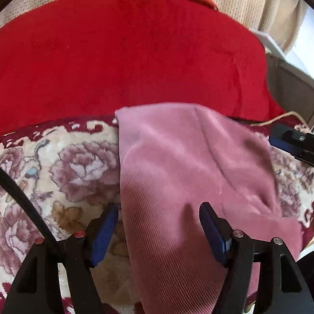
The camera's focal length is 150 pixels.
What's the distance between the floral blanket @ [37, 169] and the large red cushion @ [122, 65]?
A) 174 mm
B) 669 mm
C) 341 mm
C) 341 mm
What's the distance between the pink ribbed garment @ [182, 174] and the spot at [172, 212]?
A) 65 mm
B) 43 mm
B) 43 mm
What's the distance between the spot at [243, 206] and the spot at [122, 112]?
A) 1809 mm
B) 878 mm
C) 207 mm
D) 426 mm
C) 207 mm
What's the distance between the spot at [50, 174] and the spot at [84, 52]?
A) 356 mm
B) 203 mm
A) 356 mm
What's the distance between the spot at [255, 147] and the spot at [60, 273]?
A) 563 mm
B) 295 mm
B) 295 mm
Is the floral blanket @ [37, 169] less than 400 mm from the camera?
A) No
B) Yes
B) Yes
